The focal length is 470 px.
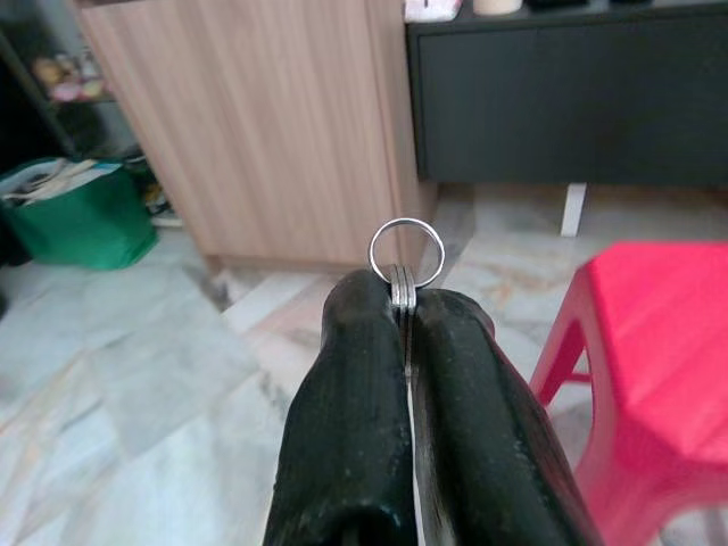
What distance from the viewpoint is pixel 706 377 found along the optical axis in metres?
0.403

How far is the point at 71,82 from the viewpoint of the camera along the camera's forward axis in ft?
4.357

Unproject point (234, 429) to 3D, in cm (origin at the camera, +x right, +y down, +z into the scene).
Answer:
(-27.5, 32.6, 94.6)

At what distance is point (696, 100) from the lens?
856mm

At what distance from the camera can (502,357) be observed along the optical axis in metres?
0.069

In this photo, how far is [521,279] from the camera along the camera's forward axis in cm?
112.9

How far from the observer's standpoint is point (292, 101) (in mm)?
872

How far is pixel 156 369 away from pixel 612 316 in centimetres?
99.8

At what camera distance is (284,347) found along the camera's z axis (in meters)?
1.083

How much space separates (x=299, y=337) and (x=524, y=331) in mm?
515

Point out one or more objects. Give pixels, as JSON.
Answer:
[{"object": "key ring", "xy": [405, 251]}]

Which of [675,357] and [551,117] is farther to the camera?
[551,117]

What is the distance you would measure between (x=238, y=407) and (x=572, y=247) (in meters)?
0.900

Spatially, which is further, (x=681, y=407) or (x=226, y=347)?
(x=226, y=347)

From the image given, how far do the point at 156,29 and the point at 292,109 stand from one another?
28.5 centimetres

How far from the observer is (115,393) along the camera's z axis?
1060 millimetres

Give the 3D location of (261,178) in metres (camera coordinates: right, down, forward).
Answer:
(-0.237, -0.207, 1.019)

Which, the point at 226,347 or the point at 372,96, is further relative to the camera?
the point at 226,347
